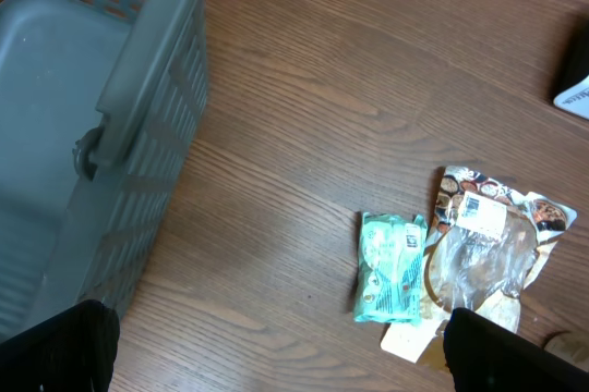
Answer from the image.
To grasp the teal packet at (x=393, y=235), the jaws have to slide right.
The side offset from the fingertips to the grey basket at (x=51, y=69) works out to 24.5 cm left.
Along the tool axis, the teal packet sits beyond the tool tip by 26.1 cm.
Projected onto the approach axis, the distance from the fingertips to the grey basket comes to 33.2 cm.
